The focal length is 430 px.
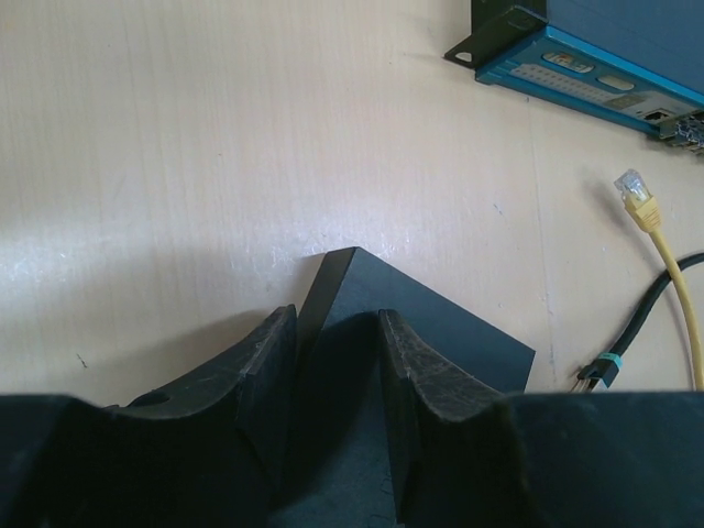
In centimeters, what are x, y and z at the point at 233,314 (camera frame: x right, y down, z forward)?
(-4.3, 1.5, 15.1)

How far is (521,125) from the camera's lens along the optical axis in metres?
0.226

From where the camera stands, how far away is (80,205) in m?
0.130

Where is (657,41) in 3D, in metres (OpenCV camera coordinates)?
(0.151, -0.114, 0.212)

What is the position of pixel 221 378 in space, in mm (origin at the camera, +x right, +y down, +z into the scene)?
(-27, 22, 86)

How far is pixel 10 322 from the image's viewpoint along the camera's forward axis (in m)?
0.121

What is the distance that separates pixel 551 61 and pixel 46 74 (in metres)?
0.197

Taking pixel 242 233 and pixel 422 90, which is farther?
pixel 422 90

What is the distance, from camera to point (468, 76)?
20.8 centimetres

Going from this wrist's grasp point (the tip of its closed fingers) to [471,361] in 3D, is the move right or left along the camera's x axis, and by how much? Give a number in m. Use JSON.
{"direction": "right", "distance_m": 0.052}

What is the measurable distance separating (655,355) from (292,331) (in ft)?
0.843

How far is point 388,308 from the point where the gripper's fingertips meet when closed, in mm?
19

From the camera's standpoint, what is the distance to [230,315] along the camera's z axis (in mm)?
150

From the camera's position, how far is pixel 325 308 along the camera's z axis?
14.7 centimetres

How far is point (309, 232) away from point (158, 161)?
0.057 m

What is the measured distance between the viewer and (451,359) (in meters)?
0.166

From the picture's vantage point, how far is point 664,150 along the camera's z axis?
0.959ft

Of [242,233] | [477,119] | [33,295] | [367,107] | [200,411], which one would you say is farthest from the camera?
[477,119]

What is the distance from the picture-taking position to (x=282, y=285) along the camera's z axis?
6.29 inches

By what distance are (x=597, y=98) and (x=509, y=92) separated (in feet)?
0.172

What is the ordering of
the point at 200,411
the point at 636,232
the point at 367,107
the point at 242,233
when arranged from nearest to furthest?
the point at 200,411
the point at 242,233
the point at 367,107
the point at 636,232

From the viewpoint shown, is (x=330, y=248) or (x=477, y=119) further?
(x=477, y=119)

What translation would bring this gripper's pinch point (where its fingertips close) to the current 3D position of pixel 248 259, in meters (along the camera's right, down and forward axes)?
(-0.032, -0.020, 0.004)

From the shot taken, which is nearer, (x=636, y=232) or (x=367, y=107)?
(x=367, y=107)

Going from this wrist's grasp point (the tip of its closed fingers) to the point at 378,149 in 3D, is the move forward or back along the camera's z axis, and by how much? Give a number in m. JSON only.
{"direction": "forward", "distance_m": 0.033}

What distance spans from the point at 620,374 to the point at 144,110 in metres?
0.282

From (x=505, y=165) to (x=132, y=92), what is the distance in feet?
0.553
